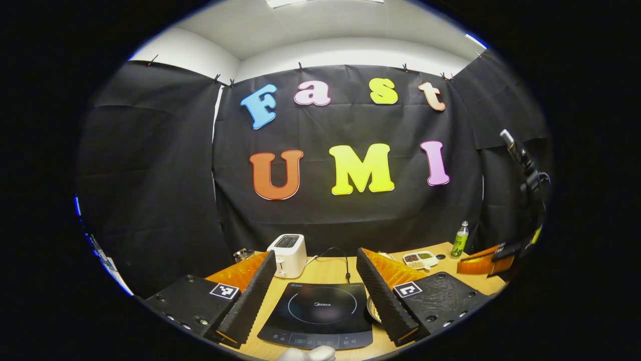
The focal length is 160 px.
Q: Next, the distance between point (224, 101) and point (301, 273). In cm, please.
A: approximately 121.3 cm
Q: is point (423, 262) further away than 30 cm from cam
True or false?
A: true
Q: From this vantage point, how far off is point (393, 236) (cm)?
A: approximately 75.0 cm
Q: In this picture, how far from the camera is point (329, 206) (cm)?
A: approximately 78.4 cm
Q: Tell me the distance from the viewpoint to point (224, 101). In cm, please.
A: approximately 80.5 cm
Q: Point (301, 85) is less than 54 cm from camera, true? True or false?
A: false
